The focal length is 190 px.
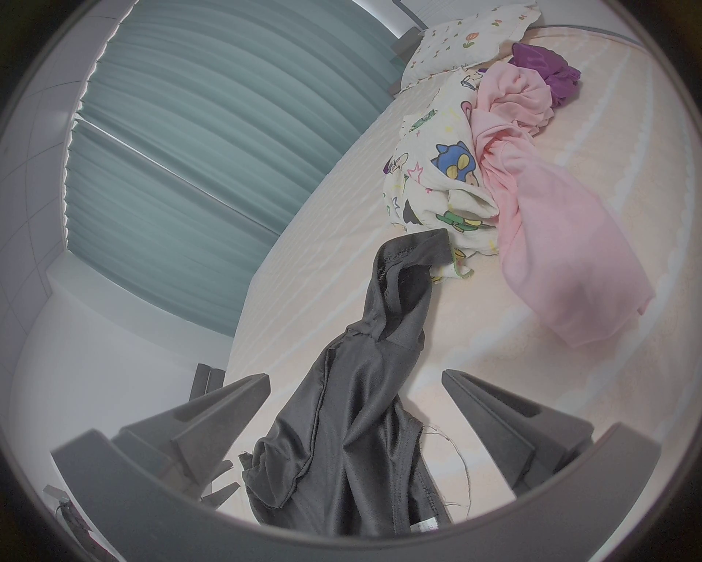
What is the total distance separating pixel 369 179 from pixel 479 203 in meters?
0.397

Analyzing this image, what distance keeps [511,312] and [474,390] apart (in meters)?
0.098

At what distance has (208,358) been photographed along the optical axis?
1806 millimetres

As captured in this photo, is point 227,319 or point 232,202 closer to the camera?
point 232,202

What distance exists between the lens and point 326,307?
1.096 ft

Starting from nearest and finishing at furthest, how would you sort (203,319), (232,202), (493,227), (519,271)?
(519,271) < (493,227) < (232,202) < (203,319)

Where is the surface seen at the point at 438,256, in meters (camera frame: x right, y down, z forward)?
(0.075, -0.021, 0.150)

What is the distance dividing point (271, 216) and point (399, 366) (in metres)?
1.517

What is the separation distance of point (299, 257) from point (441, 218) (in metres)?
0.507

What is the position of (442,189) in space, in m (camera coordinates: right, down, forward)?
(0.075, -0.075, 0.135)

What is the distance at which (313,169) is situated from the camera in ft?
4.007

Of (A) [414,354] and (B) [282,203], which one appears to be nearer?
(A) [414,354]

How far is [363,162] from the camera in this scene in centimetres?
55.9

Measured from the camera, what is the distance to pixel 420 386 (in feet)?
0.496

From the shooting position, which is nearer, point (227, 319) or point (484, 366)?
point (484, 366)

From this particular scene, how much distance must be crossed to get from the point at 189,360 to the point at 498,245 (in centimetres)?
259.9

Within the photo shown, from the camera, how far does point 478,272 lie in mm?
156

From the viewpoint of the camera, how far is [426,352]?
0.534 ft

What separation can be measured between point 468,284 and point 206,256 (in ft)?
6.405

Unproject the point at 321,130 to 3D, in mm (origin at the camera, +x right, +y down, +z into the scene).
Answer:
(-194, -1013, 1050)

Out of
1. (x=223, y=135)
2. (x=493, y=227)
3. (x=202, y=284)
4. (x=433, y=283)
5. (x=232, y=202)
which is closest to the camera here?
(x=493, y=227)

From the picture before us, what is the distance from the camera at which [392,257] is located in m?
0.140

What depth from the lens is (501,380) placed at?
10.6 cm
